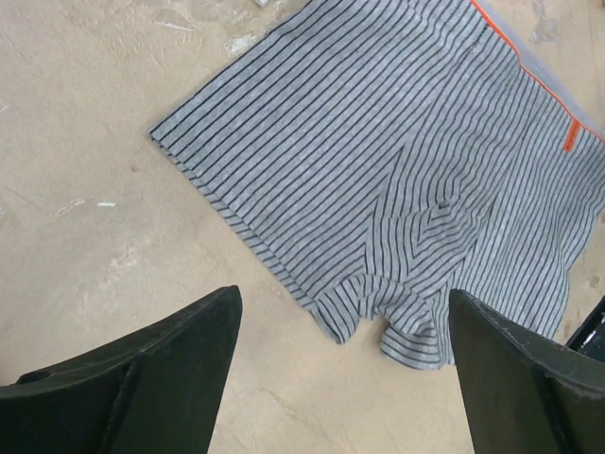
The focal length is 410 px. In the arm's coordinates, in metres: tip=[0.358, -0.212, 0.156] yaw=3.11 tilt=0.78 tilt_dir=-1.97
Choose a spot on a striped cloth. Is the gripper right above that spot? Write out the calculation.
Striped cloth: pixel (368, 144)
Going straight down, the gripper lands at: (281, 238)
Offset right in the picture ~ 0.063 m
Offset up in the picture ~ 0.067 m
Picture right, in the arm's axes = (cos(yaw), sin(yaw)) = (cos(3.11), sin(3.11)) = (-1.000, 0.032)
Picture up, in the arm's axes = (-sin(yaw), cos(yaw)) = (-0.032, -1.000)
Move = offset right * picture right + offset up * picture up = 0.063 * (-1.000, 0.032) + 0.067 * (-0.032, -1.000) = (-0.065, -0.065) m
Goal = tip + move = (0.358, -0.212) + (-0.065, -0.065) = (0.293, -0.277) m
Length of the move = sqrt((-0.065)**2 + (-0.065)**2) = 0.092 m
Lined up (within 0.02 m)? 0.092 >= 0.02, so no
